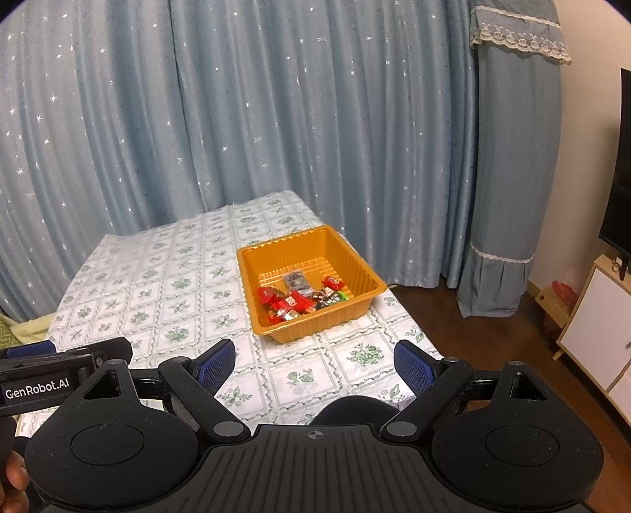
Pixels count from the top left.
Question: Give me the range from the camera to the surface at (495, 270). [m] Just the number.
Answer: 1.252

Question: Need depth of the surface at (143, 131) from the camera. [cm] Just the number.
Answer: 88.1

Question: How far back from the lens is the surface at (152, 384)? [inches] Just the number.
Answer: 3.2

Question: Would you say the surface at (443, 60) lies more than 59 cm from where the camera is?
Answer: yes

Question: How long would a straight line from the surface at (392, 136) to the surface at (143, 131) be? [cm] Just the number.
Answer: 102.3

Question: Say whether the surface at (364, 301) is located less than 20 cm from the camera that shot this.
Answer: no

